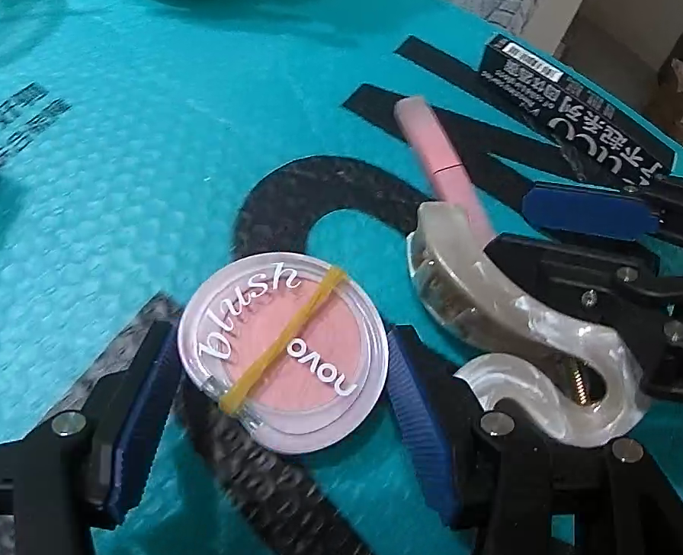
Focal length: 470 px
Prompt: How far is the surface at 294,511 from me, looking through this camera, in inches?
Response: 4.8 in

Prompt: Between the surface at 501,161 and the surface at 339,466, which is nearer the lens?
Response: the surface at 339,466

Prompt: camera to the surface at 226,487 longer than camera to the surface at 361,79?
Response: no

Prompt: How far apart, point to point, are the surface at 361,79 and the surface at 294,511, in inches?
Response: 7.4 in

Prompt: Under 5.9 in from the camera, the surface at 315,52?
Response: no

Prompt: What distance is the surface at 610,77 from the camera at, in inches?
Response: 68.4 in

